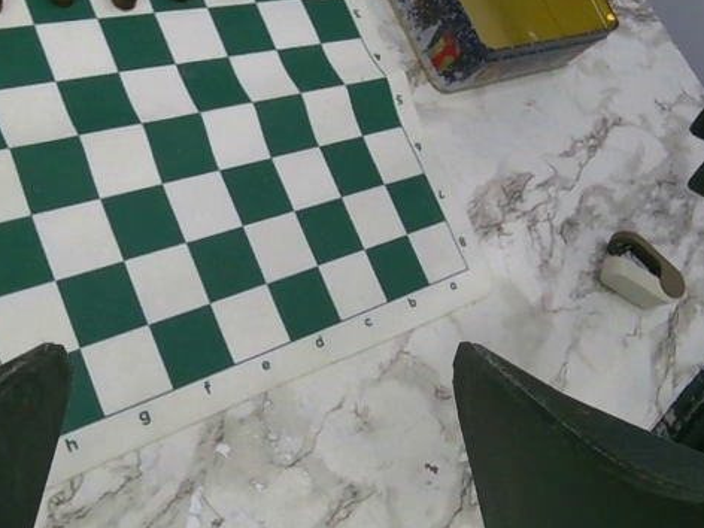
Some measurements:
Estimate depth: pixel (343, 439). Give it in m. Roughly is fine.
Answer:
0.37 m
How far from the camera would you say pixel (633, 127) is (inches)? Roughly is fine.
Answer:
24 in
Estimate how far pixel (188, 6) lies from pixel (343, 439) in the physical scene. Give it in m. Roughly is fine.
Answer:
0.29 m
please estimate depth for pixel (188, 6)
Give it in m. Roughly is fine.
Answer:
0.41 m
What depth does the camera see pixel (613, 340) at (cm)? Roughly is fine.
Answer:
51 cm
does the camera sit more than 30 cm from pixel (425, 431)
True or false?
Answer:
true
